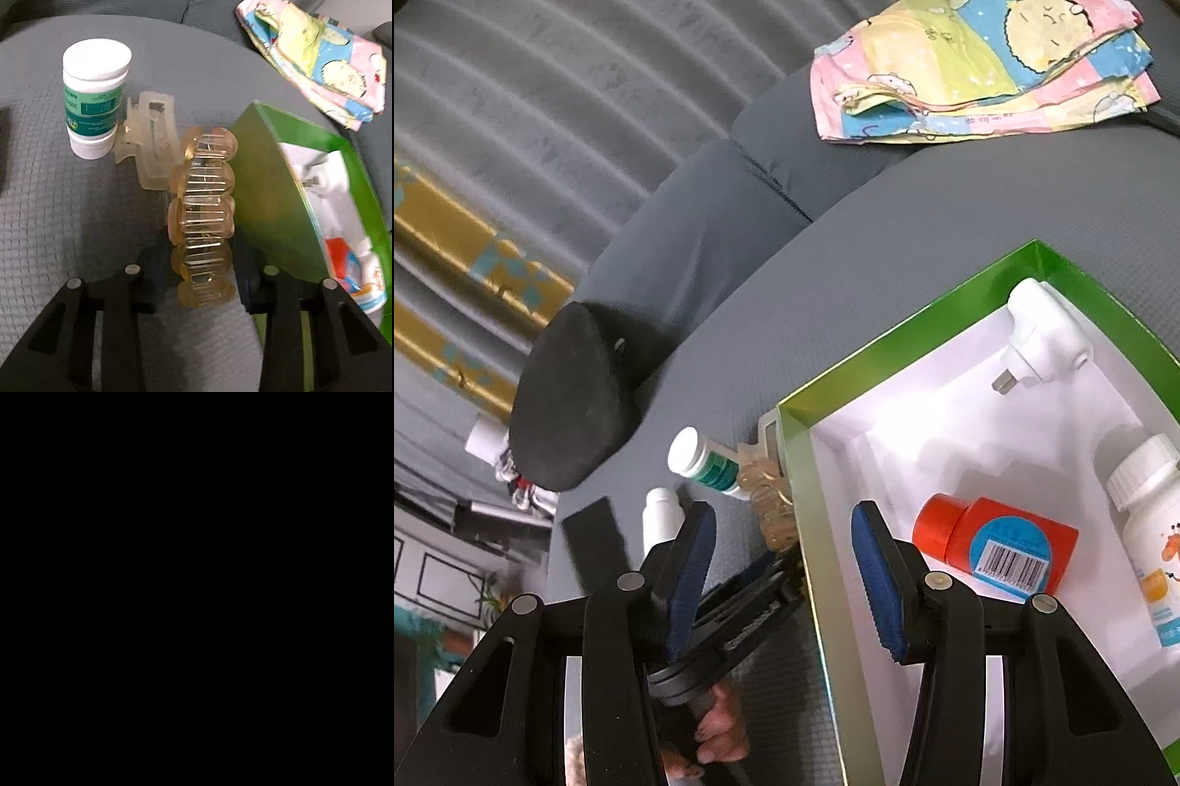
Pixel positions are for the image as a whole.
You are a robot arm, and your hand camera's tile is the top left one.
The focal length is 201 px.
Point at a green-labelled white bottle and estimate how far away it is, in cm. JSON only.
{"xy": [95, 96], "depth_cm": 8.6}
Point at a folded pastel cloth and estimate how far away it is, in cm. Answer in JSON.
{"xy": [314, 57], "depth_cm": 50.5}
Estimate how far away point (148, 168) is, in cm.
12.8
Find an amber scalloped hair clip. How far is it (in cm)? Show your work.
Position in the image: (204, 216)
Edges: (167, 216), (233, 217)
Span in pixels = √((233 - 167)² + (217 - 216)²) = 66 px
Physical span ≈ 3.5 cm
Depth = focal length × physical span / span in pixels = 201 × 3.5 / 66 = 10.7 cm
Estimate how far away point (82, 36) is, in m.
0.196
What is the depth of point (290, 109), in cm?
37.6
